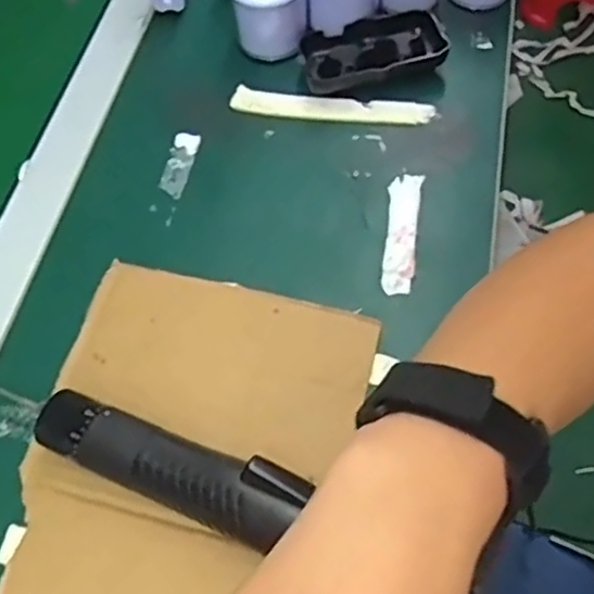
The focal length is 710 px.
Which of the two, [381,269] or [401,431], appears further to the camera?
[381,269]

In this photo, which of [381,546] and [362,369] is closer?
[381,546]

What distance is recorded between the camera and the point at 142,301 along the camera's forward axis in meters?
0.461

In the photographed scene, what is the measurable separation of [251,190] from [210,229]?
0.043 metres

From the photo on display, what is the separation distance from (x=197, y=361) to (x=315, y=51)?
0.852ft

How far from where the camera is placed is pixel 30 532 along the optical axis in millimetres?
409

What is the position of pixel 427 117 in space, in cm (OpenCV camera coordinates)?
(9.7, -13.3, 51.6)

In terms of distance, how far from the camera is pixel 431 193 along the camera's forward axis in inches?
19.08

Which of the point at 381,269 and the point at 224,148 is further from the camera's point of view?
the point at 224,148

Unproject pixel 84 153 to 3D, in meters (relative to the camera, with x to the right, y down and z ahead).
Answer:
(-0.155, -0.105, 0.518)

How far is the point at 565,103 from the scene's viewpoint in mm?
1426

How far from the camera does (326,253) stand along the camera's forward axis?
18.86 inches

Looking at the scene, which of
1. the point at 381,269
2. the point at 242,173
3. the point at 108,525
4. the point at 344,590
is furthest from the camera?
the point at 242,173

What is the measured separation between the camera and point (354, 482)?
9.88 inches

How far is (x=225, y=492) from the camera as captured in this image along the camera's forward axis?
0.372 m

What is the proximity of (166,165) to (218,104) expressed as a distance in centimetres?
6.4

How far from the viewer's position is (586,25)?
4.988 ft

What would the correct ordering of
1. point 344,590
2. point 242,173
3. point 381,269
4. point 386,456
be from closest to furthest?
point 344,590, point 386,456, point 381,269, point 242,173

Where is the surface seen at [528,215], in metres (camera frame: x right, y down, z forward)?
(0.434, -0.153, 1.312)

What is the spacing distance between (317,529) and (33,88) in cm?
50.7

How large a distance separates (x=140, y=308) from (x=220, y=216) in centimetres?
8.9

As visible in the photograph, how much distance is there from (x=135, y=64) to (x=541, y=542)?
0.492m

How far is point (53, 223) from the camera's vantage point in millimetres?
497
